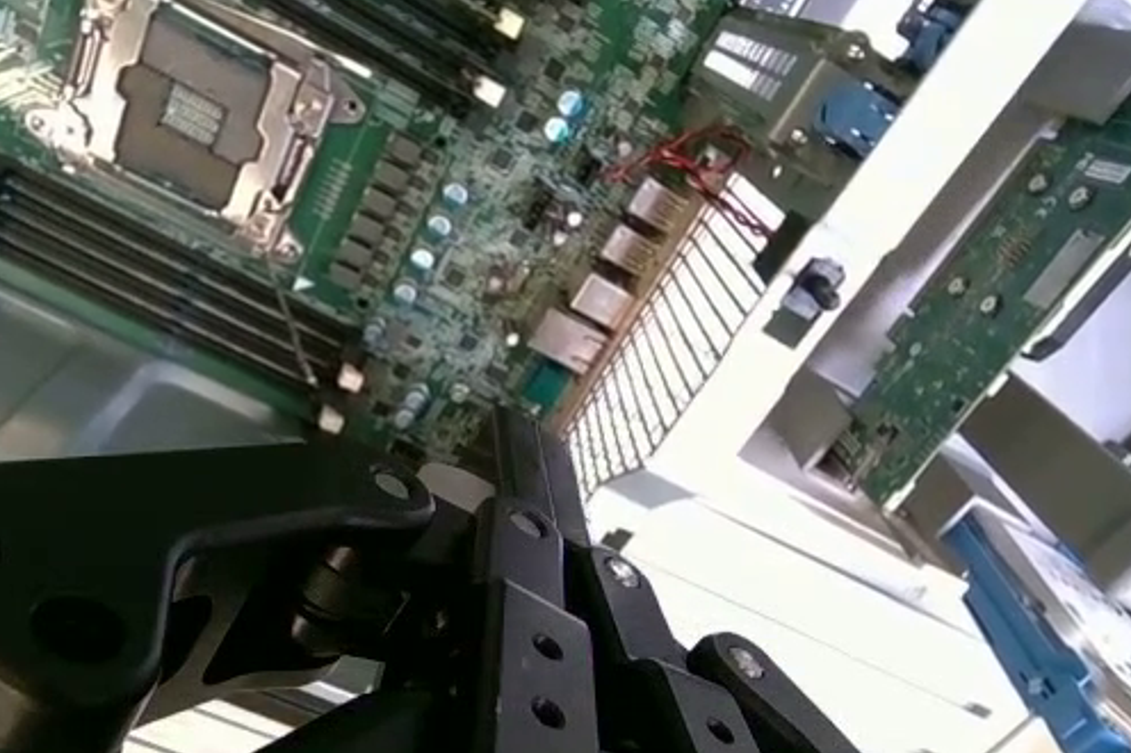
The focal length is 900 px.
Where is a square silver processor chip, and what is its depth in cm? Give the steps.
Pixel: (199, 103)
Edge pixels: (144, 181), (231, 4)
Apparent span = sqrt((231 - 144)**2 + (181 - 4)**2) = 197 px
True span ~ 6.7 cm
Distance from the camera = focal length * true span / apparent span = 900 * 6.7 / 197 = 30.6 cm
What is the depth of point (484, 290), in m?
0.340
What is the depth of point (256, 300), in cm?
33.9
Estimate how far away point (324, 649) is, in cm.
10.7
